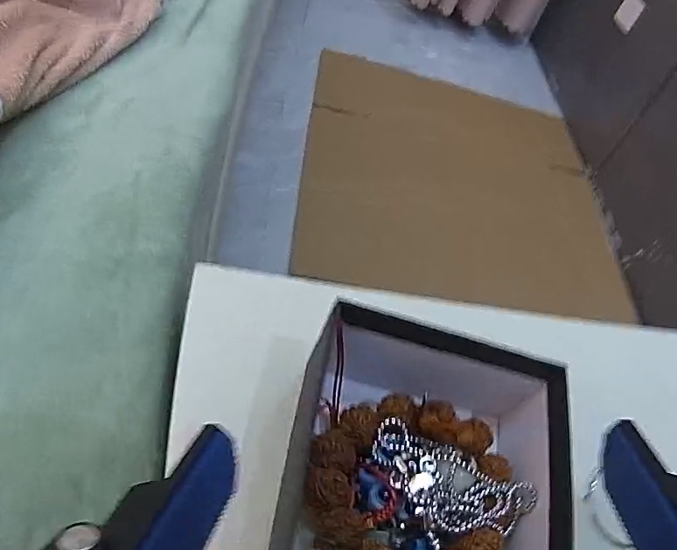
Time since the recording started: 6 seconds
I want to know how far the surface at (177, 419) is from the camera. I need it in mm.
222 millimeters
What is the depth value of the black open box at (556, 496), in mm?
187 millimeters
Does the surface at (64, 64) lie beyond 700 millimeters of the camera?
no
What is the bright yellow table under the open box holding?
The table is white, not yellow; it holds the box.
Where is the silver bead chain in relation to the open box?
The silver bead chain is inside the open box.
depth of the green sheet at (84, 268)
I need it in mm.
257 millimeters
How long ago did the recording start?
6 seconds ago
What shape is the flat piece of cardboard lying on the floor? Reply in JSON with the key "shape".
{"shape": "rectangle"}
